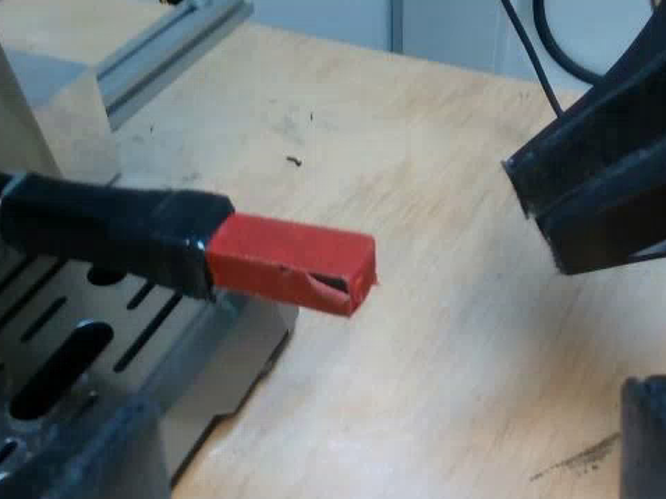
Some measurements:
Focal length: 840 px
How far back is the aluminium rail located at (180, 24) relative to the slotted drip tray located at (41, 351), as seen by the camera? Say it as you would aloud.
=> Three hundred two millimetres
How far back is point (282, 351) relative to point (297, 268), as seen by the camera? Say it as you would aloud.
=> One hundred ninety-eight millimetres
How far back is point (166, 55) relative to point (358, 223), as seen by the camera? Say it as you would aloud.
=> One hundred twenty-five millimetres
